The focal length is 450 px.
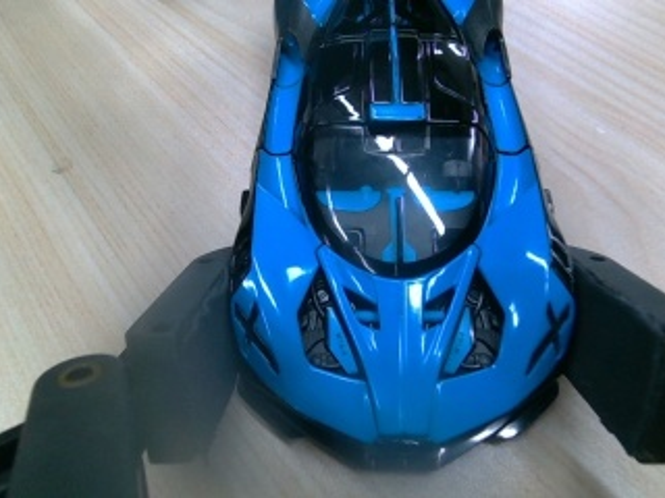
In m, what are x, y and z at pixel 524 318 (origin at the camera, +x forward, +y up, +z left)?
(0.081, -0.013, -0.035)

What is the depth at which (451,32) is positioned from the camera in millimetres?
108

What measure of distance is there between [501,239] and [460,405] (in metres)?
0.032

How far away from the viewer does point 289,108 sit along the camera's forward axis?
0.108 metres

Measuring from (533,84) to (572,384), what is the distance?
9.8cm

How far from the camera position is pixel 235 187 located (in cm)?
12.9

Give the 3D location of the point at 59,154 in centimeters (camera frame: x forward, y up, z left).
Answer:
(13.9, 2.8, 8.2)

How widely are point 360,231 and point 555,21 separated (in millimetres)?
132

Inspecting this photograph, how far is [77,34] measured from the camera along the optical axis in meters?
0.170

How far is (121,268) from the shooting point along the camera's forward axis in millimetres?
118

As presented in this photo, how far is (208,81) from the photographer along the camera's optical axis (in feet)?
0.501

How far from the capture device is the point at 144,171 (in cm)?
13.4

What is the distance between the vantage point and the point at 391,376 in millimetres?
80

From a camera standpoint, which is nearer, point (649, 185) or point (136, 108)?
point (649, 185)

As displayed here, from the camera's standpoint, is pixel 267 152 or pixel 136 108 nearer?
pixel 267 152

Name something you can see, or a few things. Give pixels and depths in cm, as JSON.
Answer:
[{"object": "car", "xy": [397, 258], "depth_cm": 8.6}]
